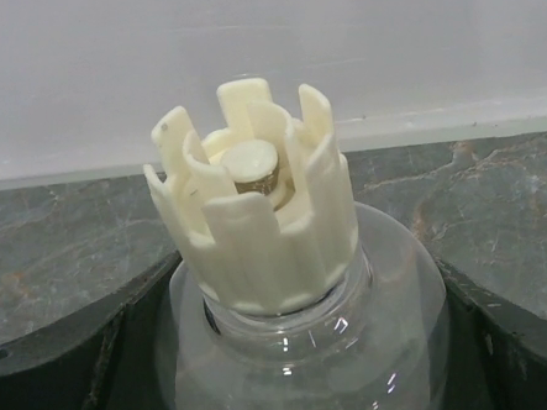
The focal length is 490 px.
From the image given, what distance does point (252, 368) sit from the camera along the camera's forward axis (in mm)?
89

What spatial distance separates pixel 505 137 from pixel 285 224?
276mm

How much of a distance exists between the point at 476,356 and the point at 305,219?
43 millimetres

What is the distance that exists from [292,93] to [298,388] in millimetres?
258

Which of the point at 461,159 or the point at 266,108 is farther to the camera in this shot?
the point at 461,159

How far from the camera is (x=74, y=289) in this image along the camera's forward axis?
304 millimetres

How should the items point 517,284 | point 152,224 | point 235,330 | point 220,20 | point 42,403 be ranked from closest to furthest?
point 42,403 < point 235,330 < point 517,284 < point 220,20 < point 152,224

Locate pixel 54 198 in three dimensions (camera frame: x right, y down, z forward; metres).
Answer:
(-0.156, -0.005, 0.358)

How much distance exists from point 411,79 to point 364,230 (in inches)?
9.00

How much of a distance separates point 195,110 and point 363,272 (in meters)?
0.266

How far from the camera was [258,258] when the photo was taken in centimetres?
7.3

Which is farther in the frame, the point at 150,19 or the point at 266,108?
the point at 150,19

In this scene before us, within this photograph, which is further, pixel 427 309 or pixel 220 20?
pixel 220 20

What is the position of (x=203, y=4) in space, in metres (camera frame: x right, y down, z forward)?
(-0.039, -0.114, 0.277)

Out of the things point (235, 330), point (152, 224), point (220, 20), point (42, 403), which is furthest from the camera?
point (152, 224)

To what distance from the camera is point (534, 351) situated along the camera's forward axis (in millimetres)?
66

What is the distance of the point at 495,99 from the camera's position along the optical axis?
0.310 m

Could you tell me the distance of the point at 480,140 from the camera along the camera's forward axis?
0.303 metres

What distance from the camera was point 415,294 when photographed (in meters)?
0.099

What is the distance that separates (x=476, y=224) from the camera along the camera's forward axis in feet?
0.877

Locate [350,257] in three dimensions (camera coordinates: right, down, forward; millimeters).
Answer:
(13, 9, 84)

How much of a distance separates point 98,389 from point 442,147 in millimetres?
275

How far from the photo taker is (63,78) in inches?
12.73
